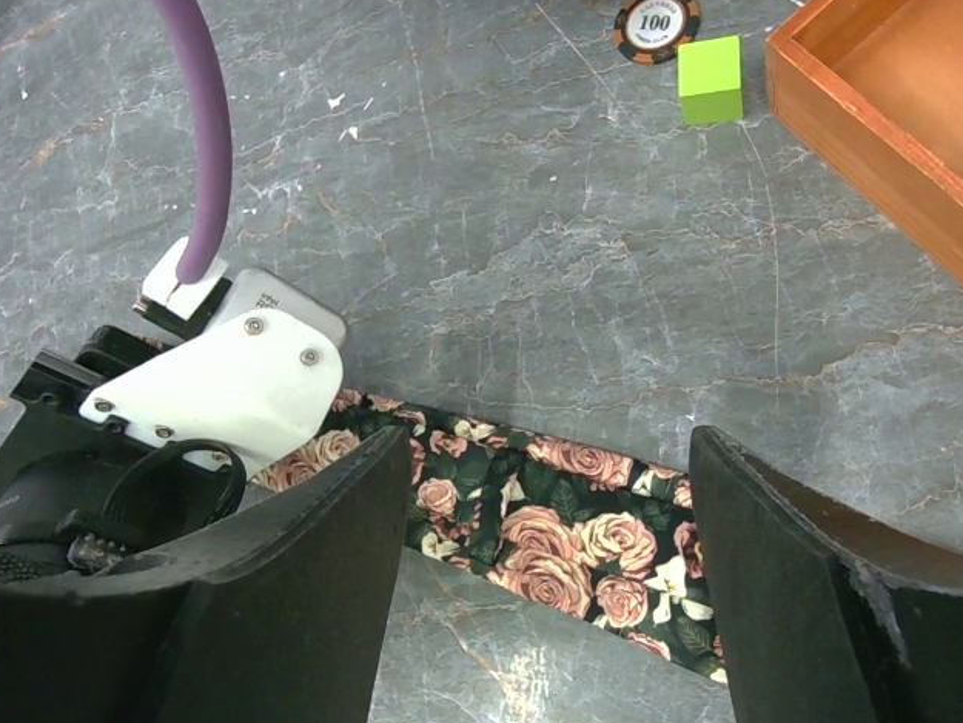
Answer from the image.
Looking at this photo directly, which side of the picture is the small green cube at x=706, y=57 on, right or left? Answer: Right.
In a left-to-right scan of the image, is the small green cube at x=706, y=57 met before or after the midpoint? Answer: After.
